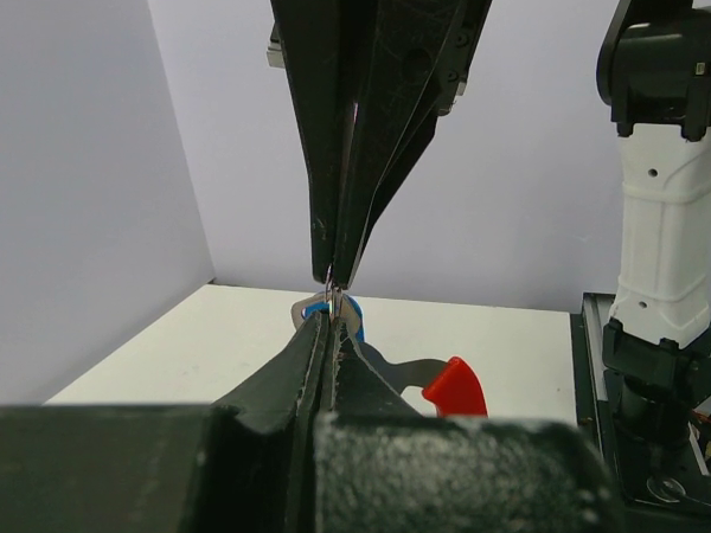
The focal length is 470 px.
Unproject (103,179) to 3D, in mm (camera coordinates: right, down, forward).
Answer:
(-411, -142, 749)

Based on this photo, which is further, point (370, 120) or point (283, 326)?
point (283, 326)

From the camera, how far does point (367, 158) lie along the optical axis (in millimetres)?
141

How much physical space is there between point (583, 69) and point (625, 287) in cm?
36.8

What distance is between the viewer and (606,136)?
2.186 ft

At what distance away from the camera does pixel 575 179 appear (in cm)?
70.3

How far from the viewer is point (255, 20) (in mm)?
768

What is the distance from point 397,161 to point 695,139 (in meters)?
0.267

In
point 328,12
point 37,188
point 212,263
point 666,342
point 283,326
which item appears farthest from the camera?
point 212,263

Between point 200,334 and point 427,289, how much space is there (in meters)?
0.411

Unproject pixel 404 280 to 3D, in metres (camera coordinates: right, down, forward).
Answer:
(0.091, 0.026, 0.874)

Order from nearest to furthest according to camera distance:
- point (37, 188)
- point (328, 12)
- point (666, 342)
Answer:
point (328, 12), point (666, 342), point (37, 188)

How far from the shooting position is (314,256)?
0.533 ft

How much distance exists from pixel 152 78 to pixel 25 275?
1.357ft

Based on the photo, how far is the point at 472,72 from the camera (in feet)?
2.257

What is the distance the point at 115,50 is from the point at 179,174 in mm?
240

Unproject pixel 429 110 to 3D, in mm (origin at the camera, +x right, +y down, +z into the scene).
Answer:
(24, -50, 151)

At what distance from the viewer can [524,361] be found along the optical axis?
25.08 inches

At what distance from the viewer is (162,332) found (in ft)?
2.670

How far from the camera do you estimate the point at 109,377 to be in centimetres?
69.8

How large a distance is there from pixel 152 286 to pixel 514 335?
645 millimetres

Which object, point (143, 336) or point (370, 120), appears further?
point (143, 336)

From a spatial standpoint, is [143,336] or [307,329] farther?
[143,336]
